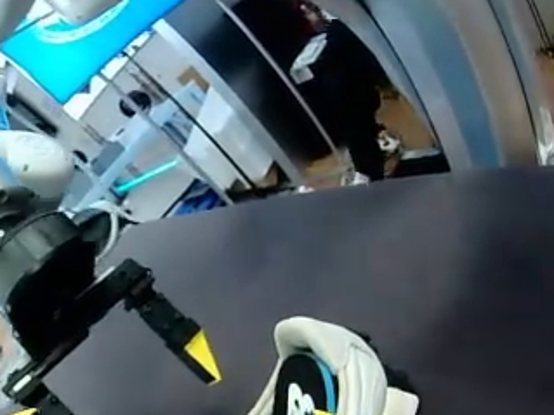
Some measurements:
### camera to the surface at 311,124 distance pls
It's 2.245 m away.

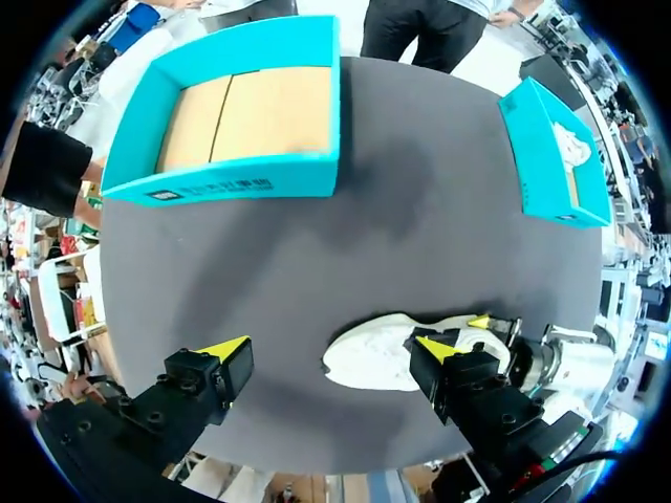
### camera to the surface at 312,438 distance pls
It's 0.343 m away.

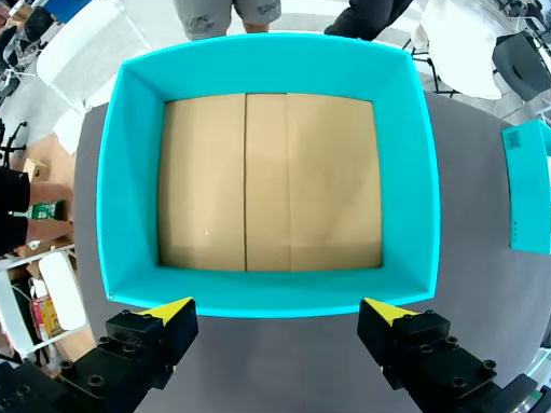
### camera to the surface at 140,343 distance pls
It's 0.057 m away.

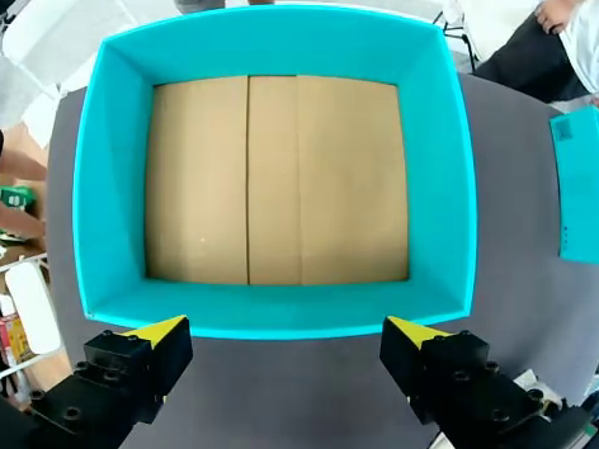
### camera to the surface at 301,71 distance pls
It's 0.317 m away.

